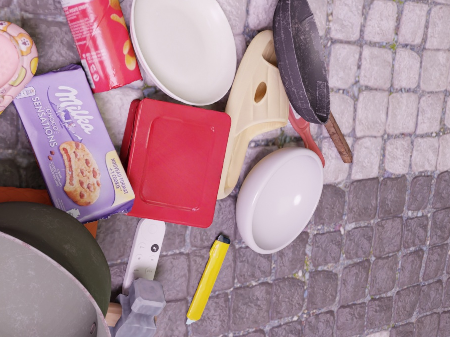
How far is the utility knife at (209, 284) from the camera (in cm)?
73.2
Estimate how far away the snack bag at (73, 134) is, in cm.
54.7
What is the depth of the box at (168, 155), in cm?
60.9
